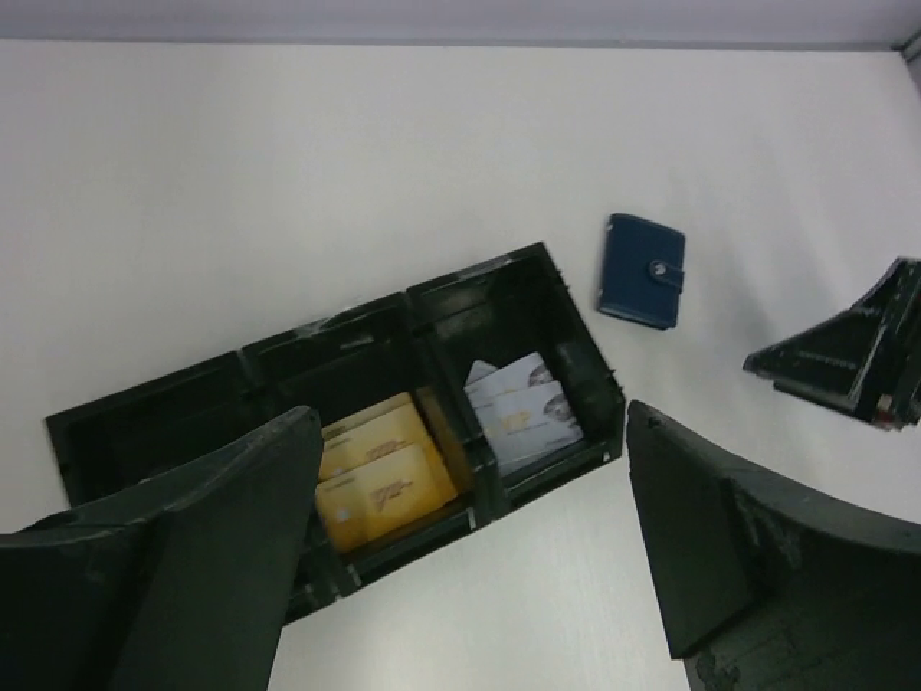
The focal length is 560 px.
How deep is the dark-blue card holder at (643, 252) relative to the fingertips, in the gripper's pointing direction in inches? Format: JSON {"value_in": 13.2}
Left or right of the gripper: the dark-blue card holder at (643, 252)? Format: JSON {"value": "right"}
